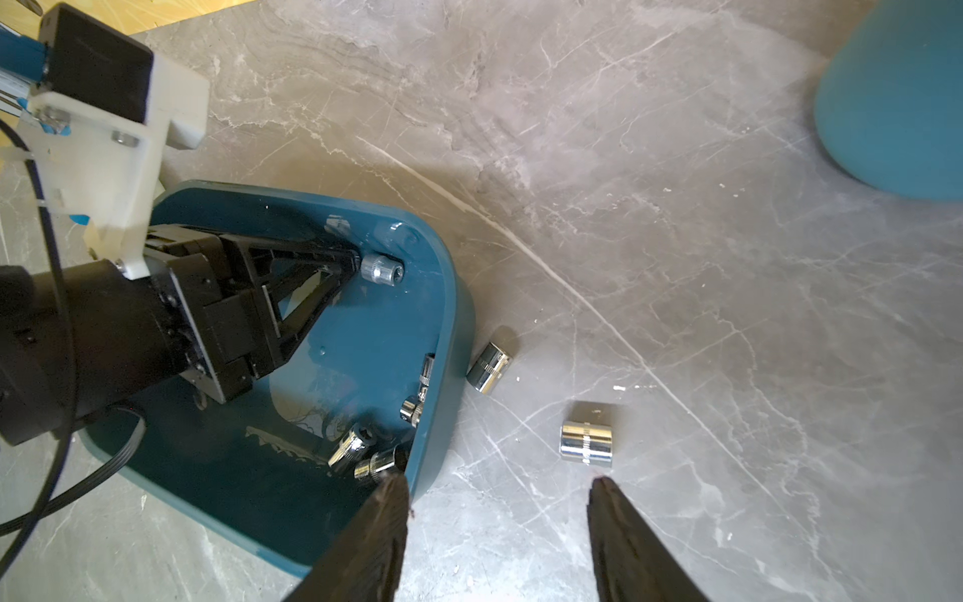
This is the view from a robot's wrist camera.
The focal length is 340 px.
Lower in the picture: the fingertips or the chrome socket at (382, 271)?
the fingertips
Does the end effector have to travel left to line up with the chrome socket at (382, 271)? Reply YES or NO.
YES
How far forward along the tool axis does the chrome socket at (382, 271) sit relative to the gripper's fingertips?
14.9 centimetres
